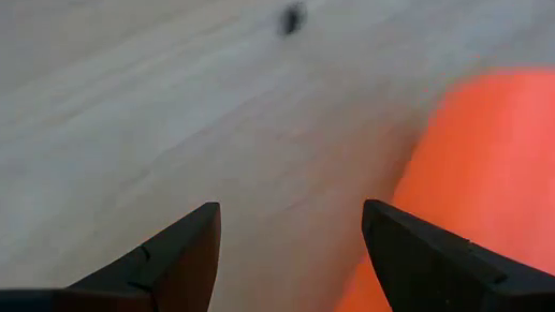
Which is farther from the spot the photo was taken from, the spot at (x=322, y=17) or the spot at (x=143, y=97)? Reply in plain English.
Of the spot at (x=322, y=17) and the spot at (x=143, y=97), the more distant from the viewpoint is the spot at (x=322, y=17).
How far from the camera would you say the spot at (x=17, y=2) is? Reply in plain English.
The spot at (x=17, y=2) sits 4.8 inches from the camera.
Which object lies further away from the lens, the spot at (x=523, y=176) or the spot at (x=140, y=76)? Reply in plain English.
Measured from the camera, the farther of the spot at (x=523, y=176) and the spot at (x=140, y=76) is the spot at (x=140, y=76).
How far is the spot at (x=64, y=220) located from the spot at (x=523, y=176)? Reply in plain English.
The spot at (x=523, y=176) lies at a distance from the spot at (x=64, y=220) of about 6.0 inches.
delta depth the spot at (x=389, y=106) vs the spot at (x=64, y=220)? Reply in plain English.
Relative to the spot at (x=64, y=220), the spot at (x=389, y=106) is further back by 2.4 inches.
So how far is the spot at (x=143, y=97) from the spot at (x=322, y=17)? Reply in plain English.
A string stretched from the spot at (x=143, y=97) to the spot at (x=322, y=17) would measure 3.8 inches.
Straight-line distance, the spot at (x=389, y=106) to the spot at (x=17, y=2)? Reply in plain English.
Straight-line distance, the spot at (x=389, y=106) to the spot at (x=17, y=2): 6.5 inches.
